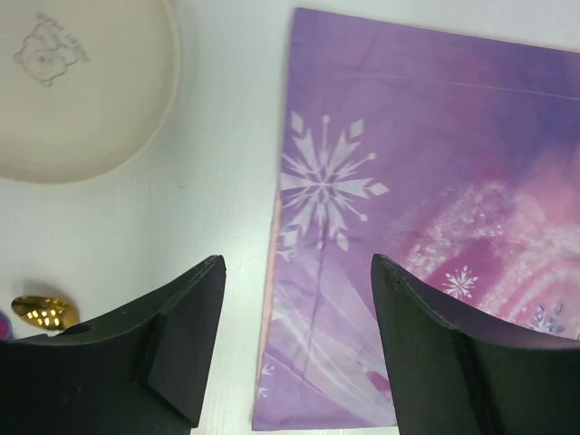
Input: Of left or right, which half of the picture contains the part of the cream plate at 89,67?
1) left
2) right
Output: 1
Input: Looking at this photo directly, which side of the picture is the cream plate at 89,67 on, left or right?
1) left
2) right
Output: 1
